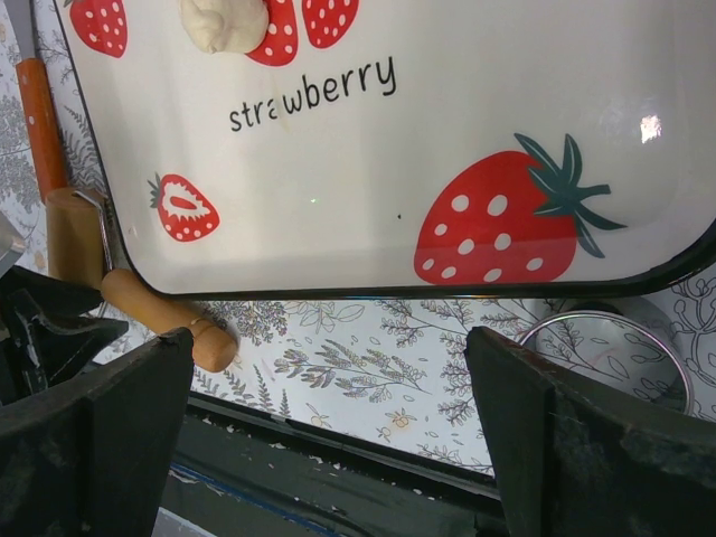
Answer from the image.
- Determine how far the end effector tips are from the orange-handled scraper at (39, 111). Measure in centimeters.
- About 35.6 centimeters.
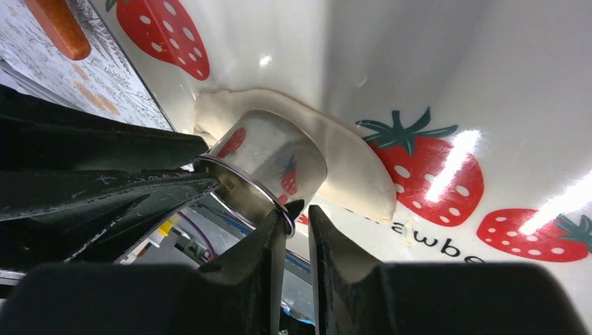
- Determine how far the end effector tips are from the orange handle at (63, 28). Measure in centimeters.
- About 18.1 centimeters.
